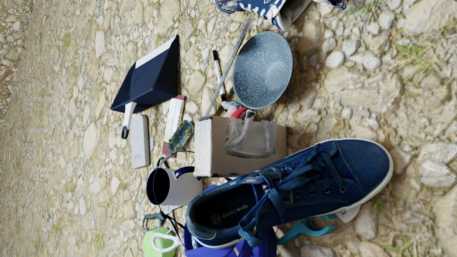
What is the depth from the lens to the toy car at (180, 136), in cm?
78.6
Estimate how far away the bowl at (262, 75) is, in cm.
58.5
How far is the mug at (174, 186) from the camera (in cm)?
71.4
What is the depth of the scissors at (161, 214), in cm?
84.1
